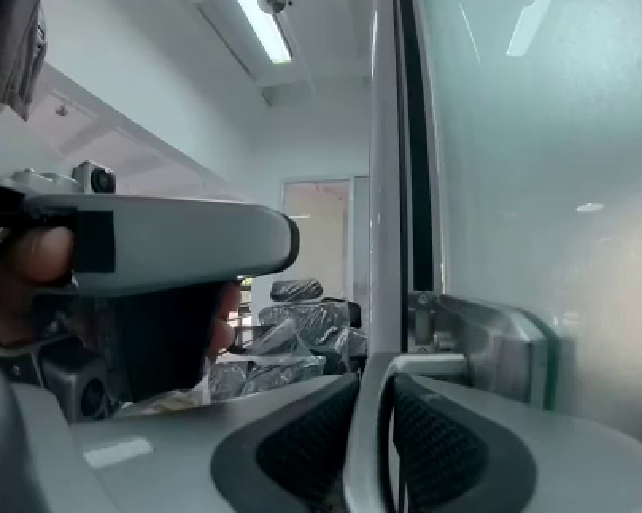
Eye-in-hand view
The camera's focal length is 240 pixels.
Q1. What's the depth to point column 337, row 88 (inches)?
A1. Close to 117 inches.

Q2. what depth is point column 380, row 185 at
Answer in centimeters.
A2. I'd estimate 25 centimeters.

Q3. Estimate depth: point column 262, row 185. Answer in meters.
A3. Depth: 3.36 meters.

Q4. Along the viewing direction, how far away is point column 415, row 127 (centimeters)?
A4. Point column 415, row 127 sits about 24 centimeters away.

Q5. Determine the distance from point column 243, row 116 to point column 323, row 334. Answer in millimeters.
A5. The distance is about 2867 millimeters.

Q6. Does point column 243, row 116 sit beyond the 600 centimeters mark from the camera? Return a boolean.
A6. False

